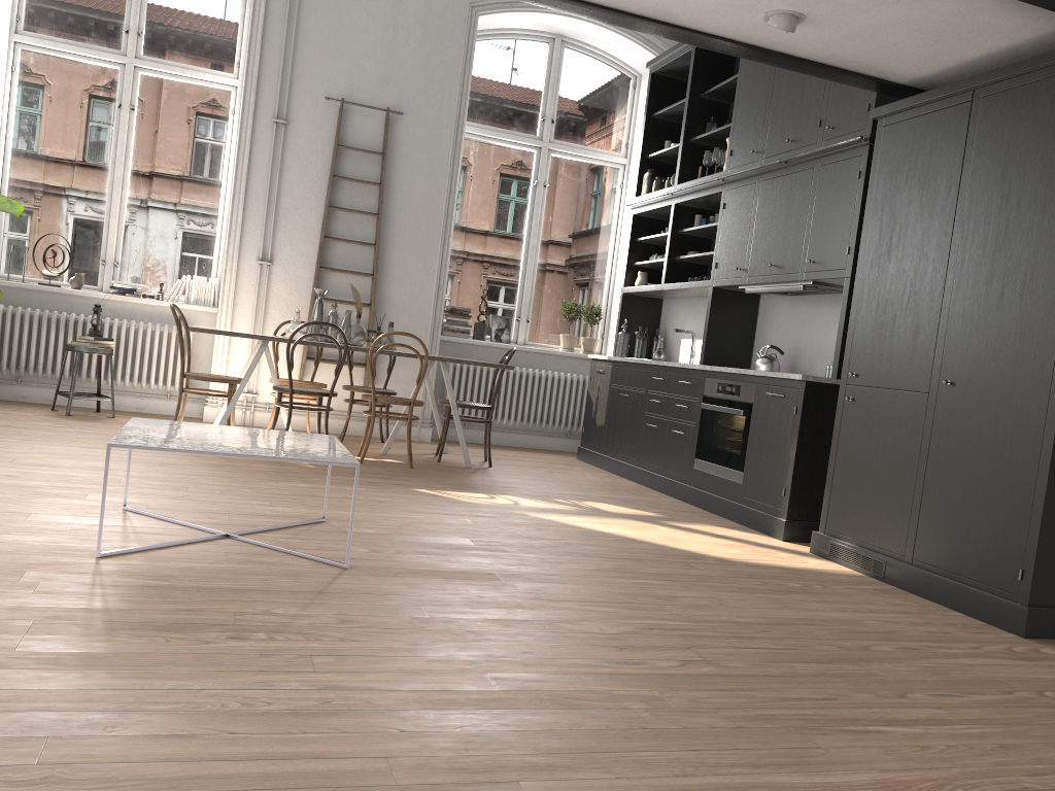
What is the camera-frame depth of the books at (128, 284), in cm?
756.6
